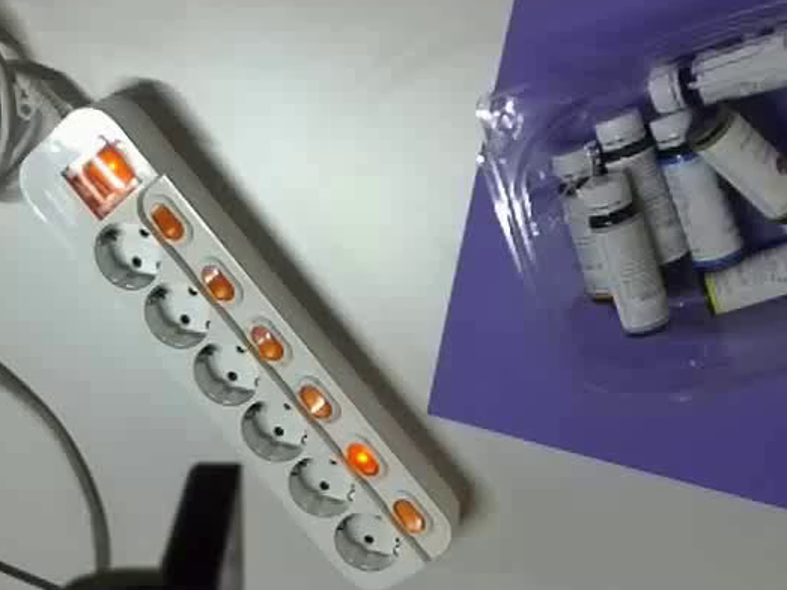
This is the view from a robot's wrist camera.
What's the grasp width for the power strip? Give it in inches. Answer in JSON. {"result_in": 3.1}
